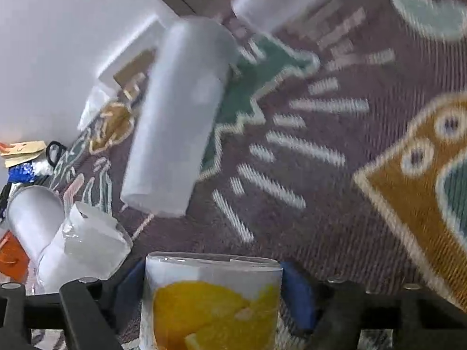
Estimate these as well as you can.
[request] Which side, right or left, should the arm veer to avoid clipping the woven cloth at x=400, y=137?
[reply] left
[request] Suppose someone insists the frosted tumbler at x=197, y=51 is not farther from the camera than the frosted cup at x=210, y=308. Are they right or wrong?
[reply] wrong
